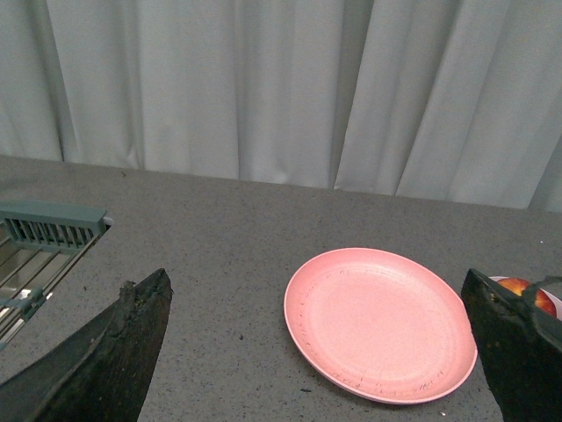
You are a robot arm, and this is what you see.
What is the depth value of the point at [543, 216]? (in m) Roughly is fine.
Approximately 0.69 m
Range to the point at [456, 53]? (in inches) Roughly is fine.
Approximately 22 in
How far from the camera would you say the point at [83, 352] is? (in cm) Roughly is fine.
Approximately 7 cm
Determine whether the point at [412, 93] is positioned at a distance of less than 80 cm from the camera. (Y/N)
Y
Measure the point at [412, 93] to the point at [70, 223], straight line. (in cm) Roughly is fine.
Approximately 65 cm
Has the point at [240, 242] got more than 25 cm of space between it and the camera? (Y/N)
Y
